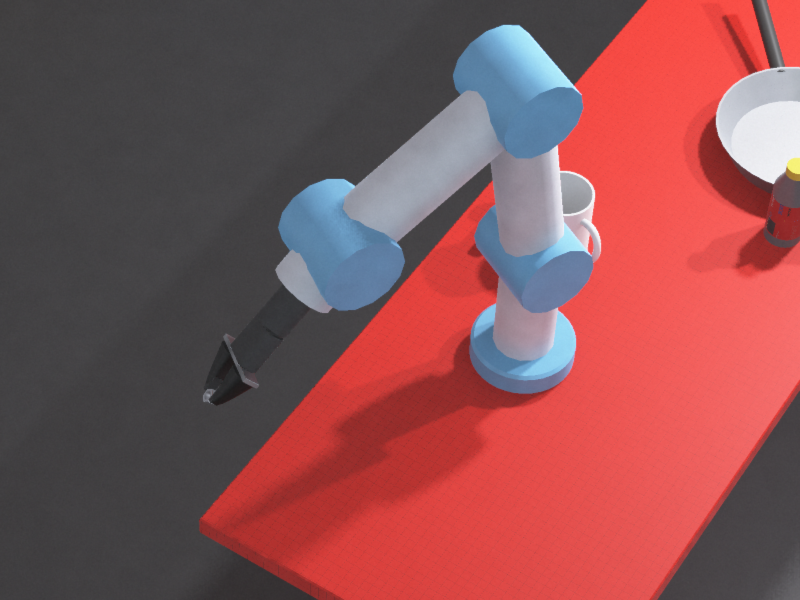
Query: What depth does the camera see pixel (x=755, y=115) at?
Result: 3.25 meters
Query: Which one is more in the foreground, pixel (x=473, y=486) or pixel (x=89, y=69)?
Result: Pixel (x=473, y=486)
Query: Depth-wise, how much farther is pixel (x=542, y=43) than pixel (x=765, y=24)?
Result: 1.07 meters
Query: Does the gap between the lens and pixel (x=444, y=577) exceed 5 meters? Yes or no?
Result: No
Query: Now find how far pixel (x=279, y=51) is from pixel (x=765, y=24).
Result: 1.28 meters
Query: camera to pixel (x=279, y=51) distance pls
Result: 4.32 meters
